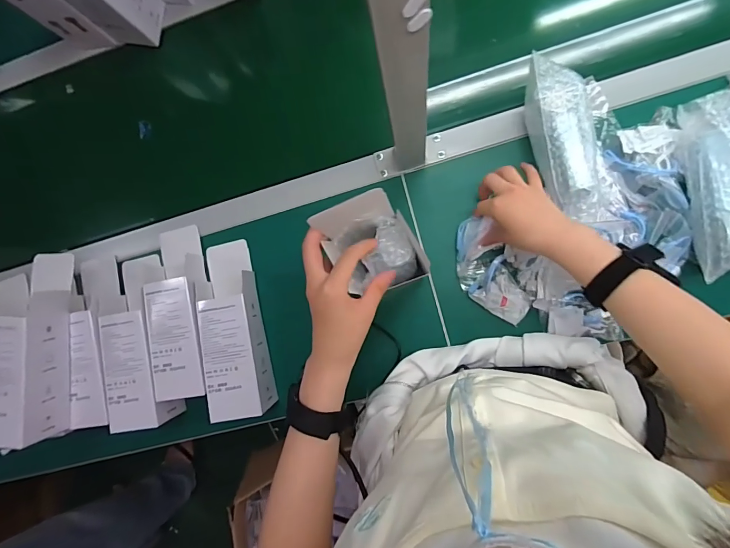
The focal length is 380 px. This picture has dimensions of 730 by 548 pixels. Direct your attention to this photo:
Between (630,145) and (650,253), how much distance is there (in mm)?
175

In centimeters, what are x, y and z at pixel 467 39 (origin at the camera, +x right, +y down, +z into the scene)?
(24.2, -55.4, 90.4)

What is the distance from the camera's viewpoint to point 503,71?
520mm

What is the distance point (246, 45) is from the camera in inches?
28.65

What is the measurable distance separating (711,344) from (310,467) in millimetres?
355

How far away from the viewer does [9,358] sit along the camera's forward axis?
47.6cm

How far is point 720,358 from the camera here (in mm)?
300

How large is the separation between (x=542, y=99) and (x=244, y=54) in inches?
22.42

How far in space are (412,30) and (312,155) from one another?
781 millimetres

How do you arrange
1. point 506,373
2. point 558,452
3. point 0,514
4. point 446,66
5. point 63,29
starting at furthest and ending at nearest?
point 0,514
point 446,66
point 63,29
point 506,373
point 558,452

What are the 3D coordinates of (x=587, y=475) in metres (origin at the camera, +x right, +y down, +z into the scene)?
(0.124, 0.113, 0.213)

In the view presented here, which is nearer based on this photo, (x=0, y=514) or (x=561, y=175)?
(x=561, y=175)

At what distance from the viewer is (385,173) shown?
1.819ft

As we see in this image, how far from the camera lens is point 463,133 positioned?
543 mm

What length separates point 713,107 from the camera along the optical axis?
414mm

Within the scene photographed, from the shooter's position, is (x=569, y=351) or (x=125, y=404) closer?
(x=569, y=351)

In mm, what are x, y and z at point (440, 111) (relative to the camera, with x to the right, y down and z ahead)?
(109, -234, 552)

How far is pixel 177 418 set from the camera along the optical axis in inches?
22.53

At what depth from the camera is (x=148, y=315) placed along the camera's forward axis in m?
0.525

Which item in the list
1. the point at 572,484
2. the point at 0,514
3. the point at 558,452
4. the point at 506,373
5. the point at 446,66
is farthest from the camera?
the point at 0,514

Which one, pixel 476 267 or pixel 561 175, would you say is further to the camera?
pixel 476 267

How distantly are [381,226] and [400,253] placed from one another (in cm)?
3.9

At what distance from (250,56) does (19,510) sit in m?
1.630
